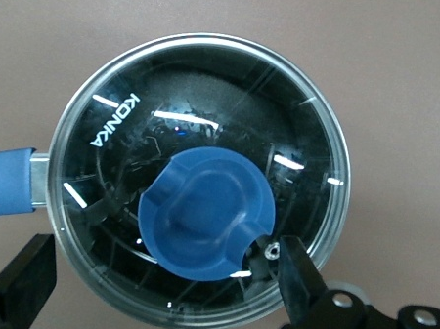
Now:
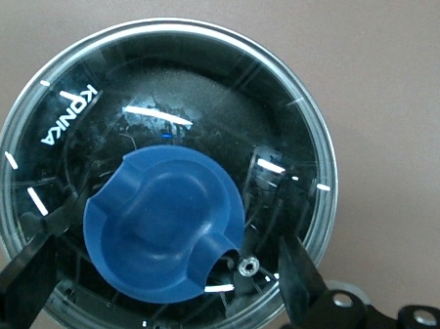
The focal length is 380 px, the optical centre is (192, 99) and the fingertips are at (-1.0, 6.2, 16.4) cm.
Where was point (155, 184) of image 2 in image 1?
[197, 179]
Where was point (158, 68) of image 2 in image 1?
[192, 77]
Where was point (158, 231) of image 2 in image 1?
[199, 220]
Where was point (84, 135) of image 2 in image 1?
[129, 137]
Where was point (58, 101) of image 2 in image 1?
[103, 107]
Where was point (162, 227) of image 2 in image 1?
[202, 216]
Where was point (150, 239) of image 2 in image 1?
[192, 227]
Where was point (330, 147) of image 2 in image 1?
[343, 145]
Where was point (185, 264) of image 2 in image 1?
[223, 247]
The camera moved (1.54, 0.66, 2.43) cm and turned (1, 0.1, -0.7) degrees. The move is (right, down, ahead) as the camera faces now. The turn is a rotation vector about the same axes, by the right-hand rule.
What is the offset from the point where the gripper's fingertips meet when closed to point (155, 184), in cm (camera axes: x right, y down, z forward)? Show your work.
Match in image 1: (197, 179)
Lens distortion: small
With the camera's turn undone = (197, 179) rotated by (-1, -0.1, 0.7) degrees = (195, 186)
Shift in x = 195 - 155 = 40 px
Pixels from centre = 195 - 192 = 3 px
Depth = (focal length * move right - pixels from centre * move ahead) / shift = (380 * 1.54 - 3 * 2.43) / 40 = (585.2 - 7.29) / 40 = 577.91 / 40 = 14.4 cm
Right of the camera = (x - centre x) * depth / focal length = (155 - 192) * 14.4 / 380 = -1.4 cm
Down from the camera = (y - centre y) * depth / focal length = (184 - 99) * 14.4 / 380 = 3.2 cm
From the fingertips = (right, down, depth) - fingertips = (-1.4, 3.2, 14.4) - (-1.0, 6.2, 16.4) = (-0.4, -3.0, -2.0) cm
Between the fingers? no
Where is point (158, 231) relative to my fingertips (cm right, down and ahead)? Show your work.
Match in image 1: (199, 220)
Lens distortion: small
With the camera's turn undone = (199, 220) rotated by (-1, -0.1, 0.7) degrees = (197, 227)
Shift in x = 197 - 158 = 39 px
Pixels from centre = 197 - 192 = 5 px
Depth = (focal length * move right - pixels from centre * move ahead) / shift = (380 * 1.54 - 5 * 2.43) / 39 = (585.2 - 12.15) / 39 = 573.05 / 39 = 14.7 cm
Right of the camera = (x - centre x) * depth / focal length = (158 - 192) * 14.7 / 380 = -1.3 cm
Down from the camera = (y - centre y) * depth / focal length = (231 - 99) * 14.7 / 380 = 5.1 cm
From the fingertips = (right, down, depth) - fingertips = (-1.3, 5.1, 14.7) - (-1.0, 6.2, 16.4) = (-0.3, -1.1, -1.7) cm
Between the fingers? maybe
